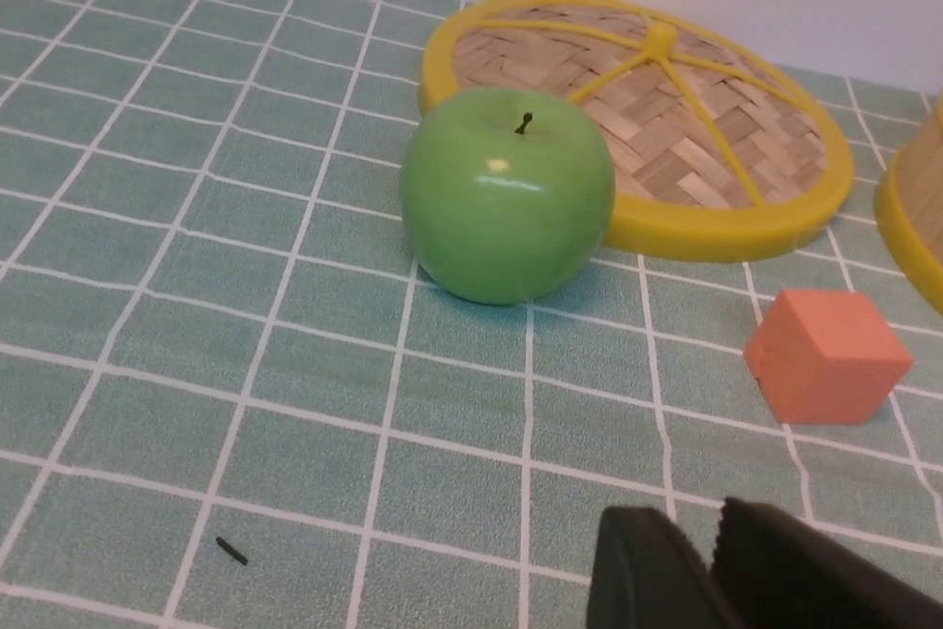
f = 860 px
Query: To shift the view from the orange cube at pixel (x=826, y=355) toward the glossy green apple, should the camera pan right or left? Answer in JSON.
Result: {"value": "left"}
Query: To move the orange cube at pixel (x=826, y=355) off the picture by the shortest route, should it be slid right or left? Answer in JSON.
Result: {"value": "right"}
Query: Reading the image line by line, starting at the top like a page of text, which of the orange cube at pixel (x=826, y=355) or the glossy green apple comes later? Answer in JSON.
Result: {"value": "the orange cube"}
